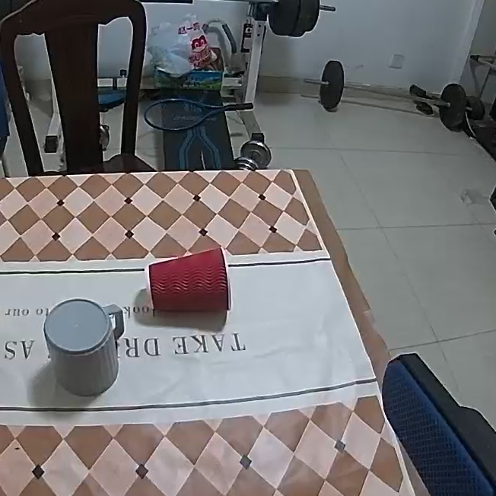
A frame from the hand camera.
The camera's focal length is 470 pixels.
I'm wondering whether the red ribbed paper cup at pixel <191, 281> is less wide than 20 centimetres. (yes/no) yes
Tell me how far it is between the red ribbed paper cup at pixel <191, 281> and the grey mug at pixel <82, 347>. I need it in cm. 17.1 centimetres
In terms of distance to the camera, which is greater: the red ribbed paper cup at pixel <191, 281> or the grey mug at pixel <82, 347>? the red ribbed paper cup
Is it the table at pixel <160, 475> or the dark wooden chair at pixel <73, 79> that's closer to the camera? the table
